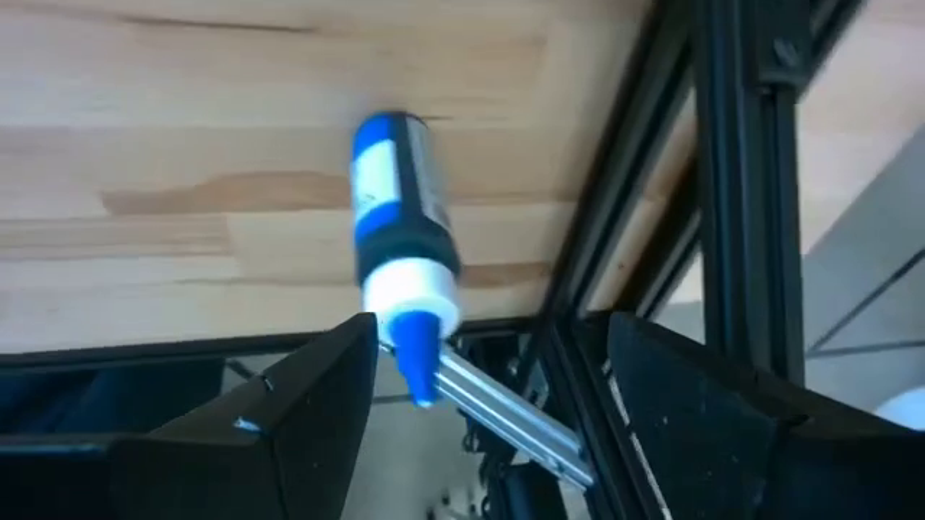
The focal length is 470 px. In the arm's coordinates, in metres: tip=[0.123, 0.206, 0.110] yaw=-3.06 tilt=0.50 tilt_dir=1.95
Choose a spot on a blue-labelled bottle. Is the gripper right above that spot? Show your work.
Blue-labelled bottle: pixel (402, 239)
Spot straight below the gripper: (438, 81)
Error right in the picture: about -0.021 m
Error up in the picture: about -0.008 m
Picture right, in the arm's axes = (cos(yaw), sin(yaw)) = (cos(-3.06), sin(-3.06)) = (-0.997, -0.082)
Picture up, in the arm's axes = (-sin(yaw), cos(yaw)) = (0.082, -0.997)
Move = error right * picture right + error up * picture up = -0.021 * (-0.997, -0.082) + (-0.008) * (0.082, -0.997) = (0.020, 0.010) m
Target = tip + move = (0.123, 0.206) + (0.020, 0.010) = (0.143, 0.216) m
Length of the move = sqrt(0.020^2 + 0.010^2) = 0.022 m
Lined up (within 0.02 m)? 0.022 >= 0.02, so no
